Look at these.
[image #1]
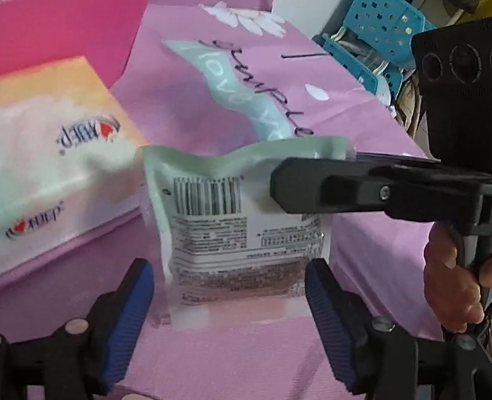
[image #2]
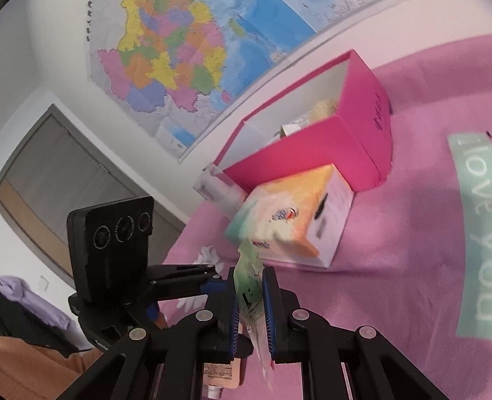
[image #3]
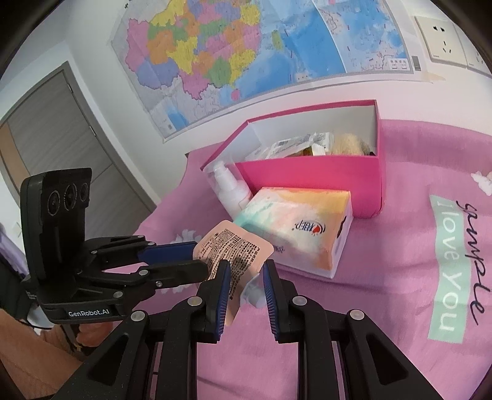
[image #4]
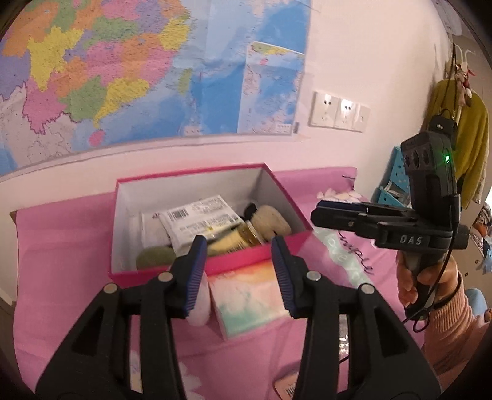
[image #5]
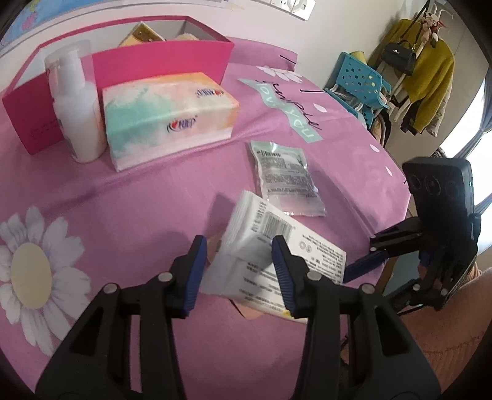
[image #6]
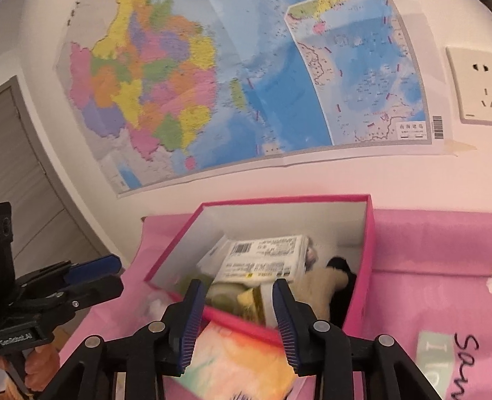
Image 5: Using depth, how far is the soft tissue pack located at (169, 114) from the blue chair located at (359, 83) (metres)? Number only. 0.844
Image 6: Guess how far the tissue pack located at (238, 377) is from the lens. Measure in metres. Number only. 0.154
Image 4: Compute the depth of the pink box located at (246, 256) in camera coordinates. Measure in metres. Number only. 0.226
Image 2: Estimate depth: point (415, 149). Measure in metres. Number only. 0.174
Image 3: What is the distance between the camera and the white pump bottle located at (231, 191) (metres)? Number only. 0.247
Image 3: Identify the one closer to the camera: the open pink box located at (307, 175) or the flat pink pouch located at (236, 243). flat pink pouch
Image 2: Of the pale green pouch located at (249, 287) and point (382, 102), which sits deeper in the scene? point (382, 102)
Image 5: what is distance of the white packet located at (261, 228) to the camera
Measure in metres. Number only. 0.131
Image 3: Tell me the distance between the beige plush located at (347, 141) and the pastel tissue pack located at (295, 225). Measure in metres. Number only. 0.120
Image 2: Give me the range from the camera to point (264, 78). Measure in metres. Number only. 0.387
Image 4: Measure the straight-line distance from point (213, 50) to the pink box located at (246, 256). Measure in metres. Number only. 0.320
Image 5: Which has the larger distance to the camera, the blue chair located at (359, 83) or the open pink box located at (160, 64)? blue chair
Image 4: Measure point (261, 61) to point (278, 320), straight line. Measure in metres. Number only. 0.412
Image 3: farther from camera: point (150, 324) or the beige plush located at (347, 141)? beige plush located at (347, 141)
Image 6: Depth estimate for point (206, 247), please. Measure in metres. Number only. 0.393
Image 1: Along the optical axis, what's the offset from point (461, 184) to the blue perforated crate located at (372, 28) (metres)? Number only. 0.586
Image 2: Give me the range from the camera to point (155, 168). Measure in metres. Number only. 1.164
